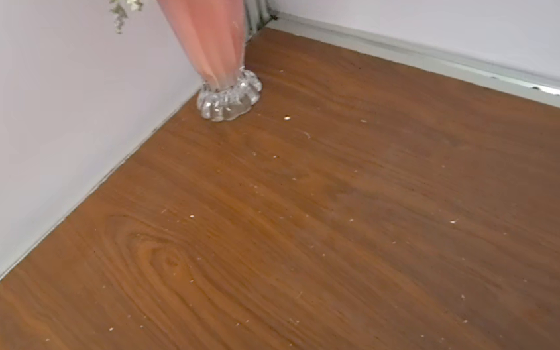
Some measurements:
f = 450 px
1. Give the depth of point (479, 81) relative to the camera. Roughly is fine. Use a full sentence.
The picture puts point (479, 81) at a depth of 61 cm.
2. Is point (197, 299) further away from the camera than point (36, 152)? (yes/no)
no
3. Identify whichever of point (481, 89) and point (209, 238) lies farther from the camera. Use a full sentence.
Between point (481, 89) and point (209, 238), the object deeper in the scene is point (481, 89).
